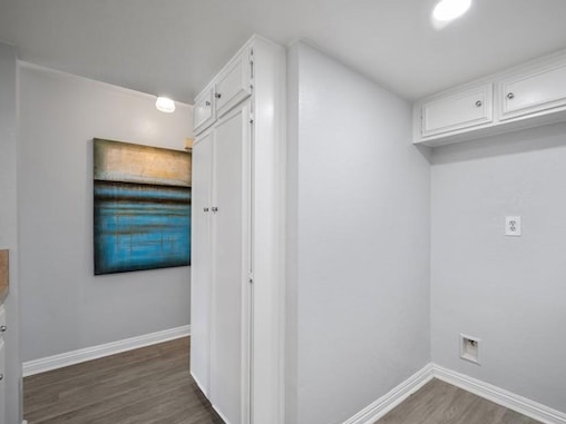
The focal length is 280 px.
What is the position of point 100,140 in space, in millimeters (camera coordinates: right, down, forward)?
(-1692, -660, 2787)

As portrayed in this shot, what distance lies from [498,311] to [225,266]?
1.97m

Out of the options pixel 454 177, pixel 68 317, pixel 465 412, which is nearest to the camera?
pixel 465 412

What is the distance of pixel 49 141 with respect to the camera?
2630 mm

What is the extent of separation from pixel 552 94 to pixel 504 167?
53 centimetres

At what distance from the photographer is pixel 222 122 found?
1.84m

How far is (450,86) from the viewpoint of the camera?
1.98 m

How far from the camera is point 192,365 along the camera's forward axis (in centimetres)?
229

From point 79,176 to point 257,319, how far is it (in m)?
2.32

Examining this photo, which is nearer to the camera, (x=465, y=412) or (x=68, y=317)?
(x=465, y=412)

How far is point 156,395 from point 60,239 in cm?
161

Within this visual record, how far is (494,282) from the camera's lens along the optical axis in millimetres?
1975

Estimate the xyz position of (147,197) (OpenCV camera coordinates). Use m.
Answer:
(-1.38, -0.14, 3.01)

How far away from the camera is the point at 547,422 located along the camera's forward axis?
5.48 feet

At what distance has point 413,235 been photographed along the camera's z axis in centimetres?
217

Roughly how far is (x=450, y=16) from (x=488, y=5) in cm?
15

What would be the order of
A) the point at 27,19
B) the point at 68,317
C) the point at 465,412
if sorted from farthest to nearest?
the point at 68,317, the point at 465,412, the point at 27,19

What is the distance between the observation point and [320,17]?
1.37 metres

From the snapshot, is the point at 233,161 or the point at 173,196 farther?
the point at 173,196

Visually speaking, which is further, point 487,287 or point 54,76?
point 54,76

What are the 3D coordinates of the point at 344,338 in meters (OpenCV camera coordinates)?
(0.38, 0.77, 1.67)

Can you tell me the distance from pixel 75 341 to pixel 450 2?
3657 millimetres

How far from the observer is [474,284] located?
2.08 metres
